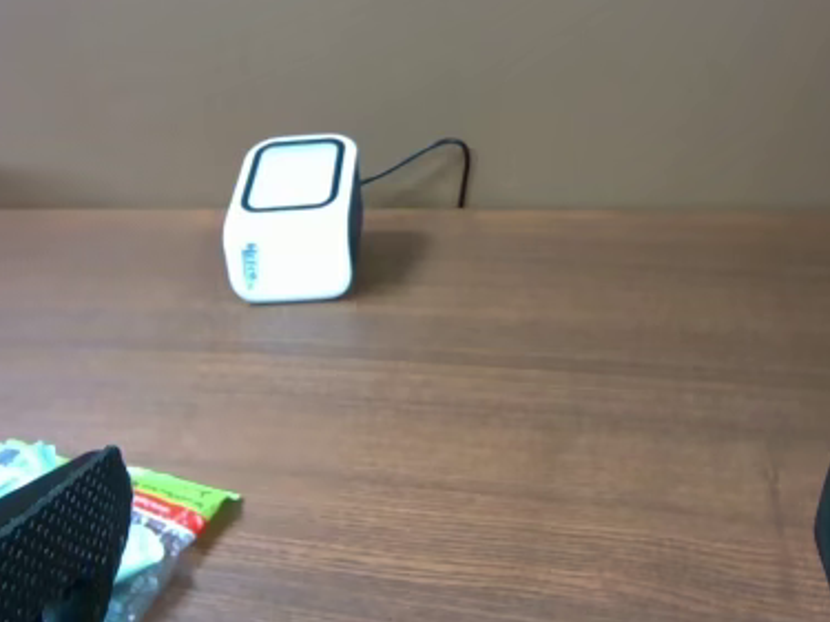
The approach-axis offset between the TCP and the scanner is 38.2 cm.
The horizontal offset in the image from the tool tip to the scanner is 12.5 cm left.
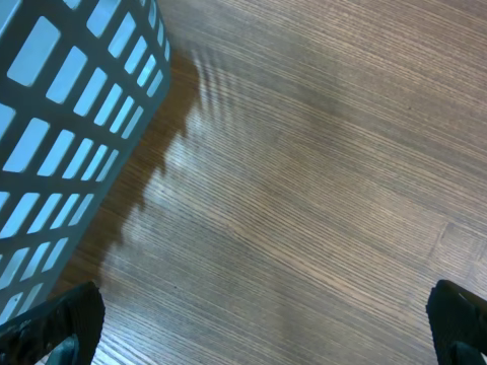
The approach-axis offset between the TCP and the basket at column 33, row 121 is 6.8 cm.
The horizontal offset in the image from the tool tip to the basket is 10.1 cm left.
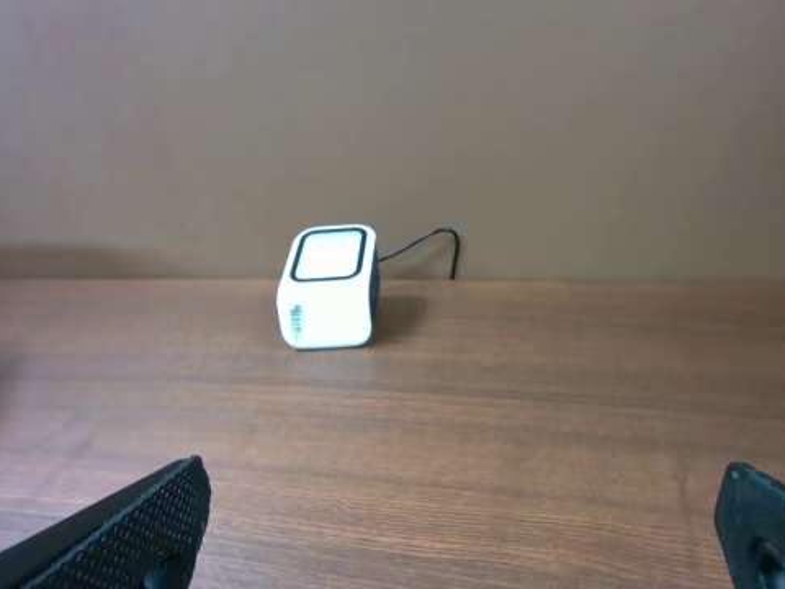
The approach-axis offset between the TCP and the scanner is 38.6 cm.
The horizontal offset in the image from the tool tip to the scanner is 12.5 cm left.
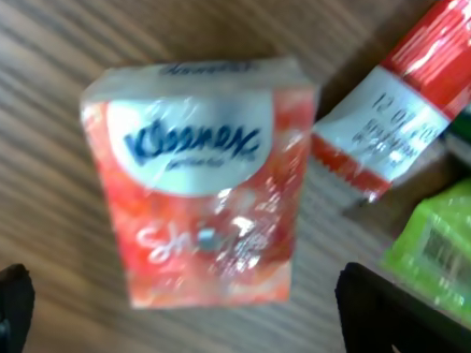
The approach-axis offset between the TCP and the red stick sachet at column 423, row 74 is 2.1 cm.
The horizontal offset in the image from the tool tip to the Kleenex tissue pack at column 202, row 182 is 0.5 cm right.
